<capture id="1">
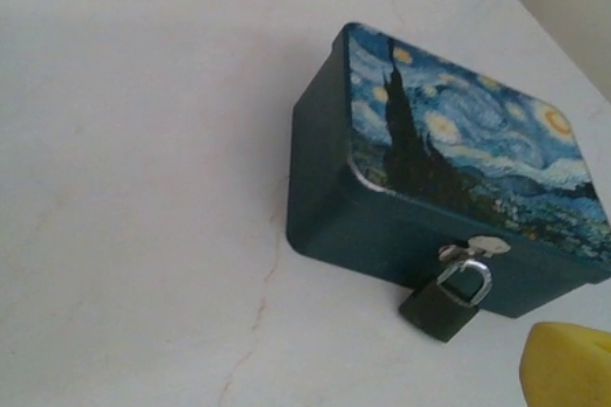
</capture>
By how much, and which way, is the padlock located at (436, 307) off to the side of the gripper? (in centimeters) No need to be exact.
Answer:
10 centimeters right.
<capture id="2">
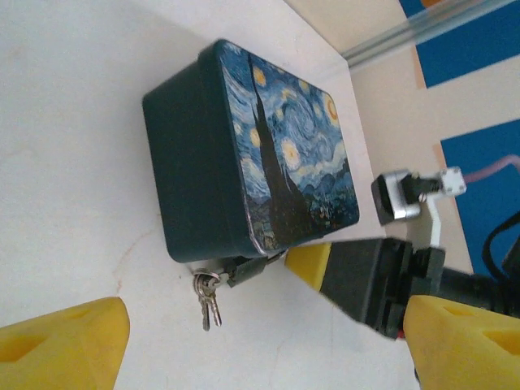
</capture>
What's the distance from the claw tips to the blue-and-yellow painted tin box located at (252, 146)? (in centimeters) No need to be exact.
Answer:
11 centimeters.
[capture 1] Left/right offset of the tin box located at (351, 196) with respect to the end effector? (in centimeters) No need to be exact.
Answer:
5 centimeters right.
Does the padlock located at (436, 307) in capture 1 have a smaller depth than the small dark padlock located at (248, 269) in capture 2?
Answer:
Nope.
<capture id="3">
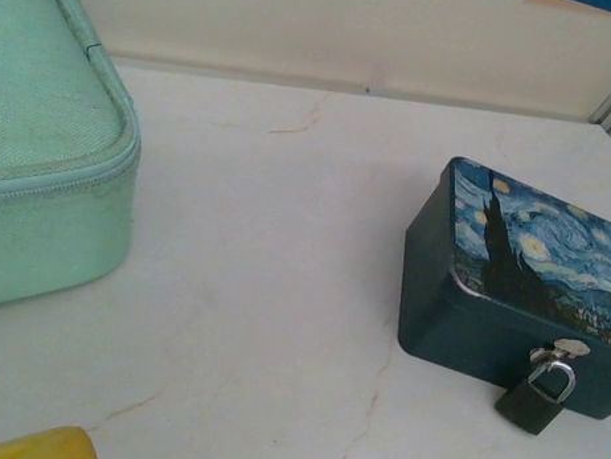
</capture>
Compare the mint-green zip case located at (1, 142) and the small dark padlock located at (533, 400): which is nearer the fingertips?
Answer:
The mint-green zip case.
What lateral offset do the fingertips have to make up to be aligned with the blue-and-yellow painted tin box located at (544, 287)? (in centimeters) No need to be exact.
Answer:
12 centimeters right.
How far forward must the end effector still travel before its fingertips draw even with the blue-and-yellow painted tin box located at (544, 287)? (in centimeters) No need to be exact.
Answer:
21 centimeters.
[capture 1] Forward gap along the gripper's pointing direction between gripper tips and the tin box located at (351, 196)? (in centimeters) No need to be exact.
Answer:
15 centimeters.
